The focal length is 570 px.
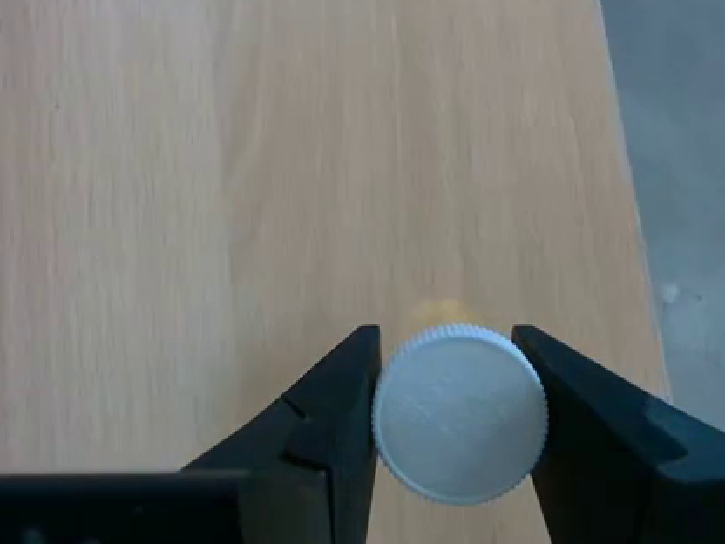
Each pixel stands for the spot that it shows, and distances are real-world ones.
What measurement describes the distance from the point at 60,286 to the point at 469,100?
128 millimetres

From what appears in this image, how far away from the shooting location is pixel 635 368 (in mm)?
156

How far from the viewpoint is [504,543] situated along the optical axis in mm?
152

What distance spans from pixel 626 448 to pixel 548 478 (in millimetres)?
30

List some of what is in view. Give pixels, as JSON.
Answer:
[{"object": "clear white-capped vial", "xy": [459, 412]}]

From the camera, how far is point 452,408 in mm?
80

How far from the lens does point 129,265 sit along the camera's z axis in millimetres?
163

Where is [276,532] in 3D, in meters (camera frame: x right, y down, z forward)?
(-0.006, 0.020, 0.044)

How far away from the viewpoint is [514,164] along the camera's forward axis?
16.4 centimetres

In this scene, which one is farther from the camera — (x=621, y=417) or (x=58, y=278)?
(x=58, y=278)

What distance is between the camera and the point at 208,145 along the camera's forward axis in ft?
0.55

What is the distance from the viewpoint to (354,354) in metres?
0.09

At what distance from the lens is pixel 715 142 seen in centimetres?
111.8

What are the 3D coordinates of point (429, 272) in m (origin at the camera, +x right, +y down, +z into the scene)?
(0.019, 0.000, 0.161)

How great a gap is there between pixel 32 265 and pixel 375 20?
12.1cm

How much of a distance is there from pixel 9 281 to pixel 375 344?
120mm

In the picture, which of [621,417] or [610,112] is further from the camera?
[610,112]
